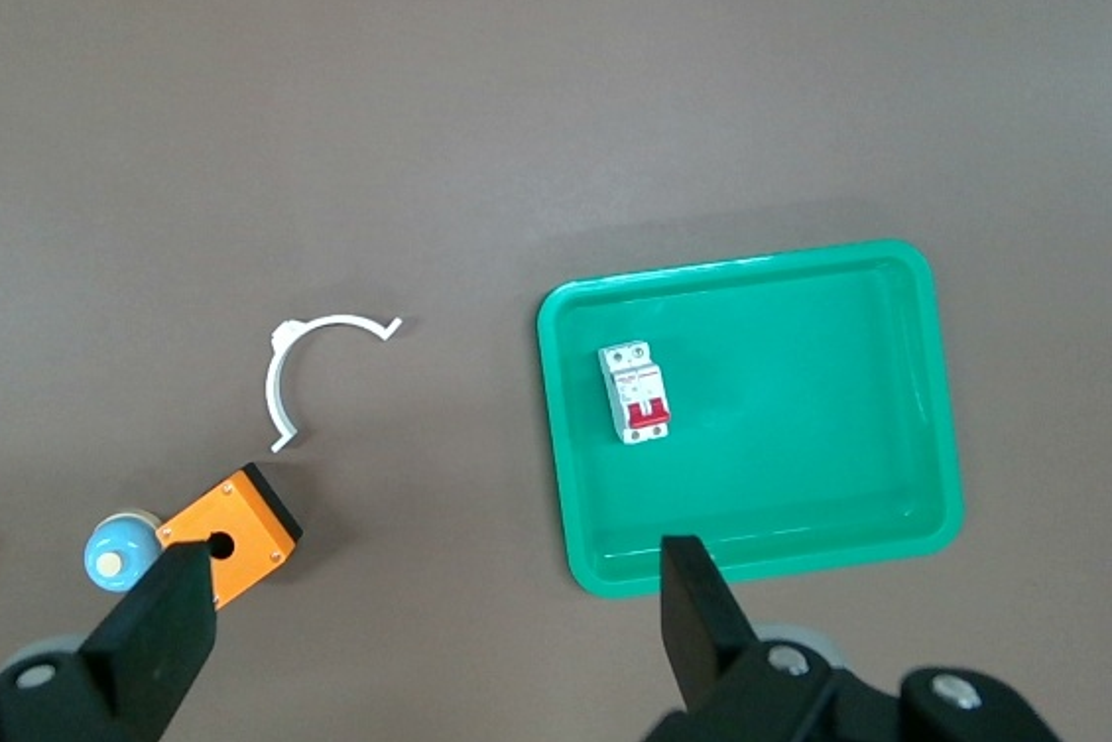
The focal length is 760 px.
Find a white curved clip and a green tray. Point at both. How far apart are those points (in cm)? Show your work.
White curved clip: at (288, 335), depth ~ 63.7 cm
Green tray: at (807, 457), depth ~ 65.4 cm
Difference in the image plane ~ 45.6 cm
Depth difference = 65.4 - 63.7 = 1.7 cm
Straight-line distance = sqrt(difference in the image plane**2 + depth difference**2) = sqrt(45.6**2 + 1.7**2) = 45.6 cm
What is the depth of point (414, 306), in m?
0.653
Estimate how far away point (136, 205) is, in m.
0.651
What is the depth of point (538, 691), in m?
0.650
